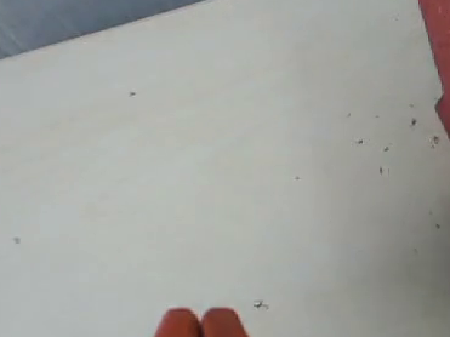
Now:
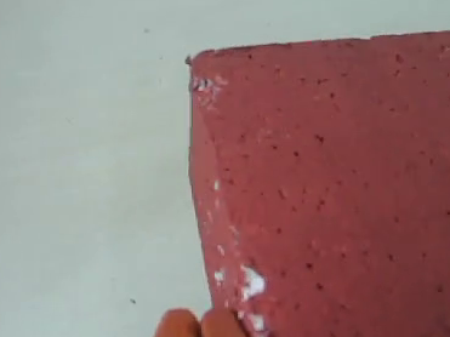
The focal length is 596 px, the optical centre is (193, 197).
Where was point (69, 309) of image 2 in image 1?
out of view
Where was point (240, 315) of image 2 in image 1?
moved
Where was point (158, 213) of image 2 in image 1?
out of view
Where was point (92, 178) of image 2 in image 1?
out of view
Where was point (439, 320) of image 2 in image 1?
out of view
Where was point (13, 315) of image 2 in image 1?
out of view
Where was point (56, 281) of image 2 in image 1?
out of view
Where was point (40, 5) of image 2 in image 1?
out of view
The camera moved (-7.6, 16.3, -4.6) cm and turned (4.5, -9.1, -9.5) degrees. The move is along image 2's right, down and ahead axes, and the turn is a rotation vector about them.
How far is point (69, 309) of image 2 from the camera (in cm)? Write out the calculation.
In image 1: out of view, so can't triangulate
Depth by eye ≈ 25.0 cm
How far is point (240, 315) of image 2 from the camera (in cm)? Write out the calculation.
In image 1: it moved, so can't triangulate
Depth by eye ≈ 10.2 cm
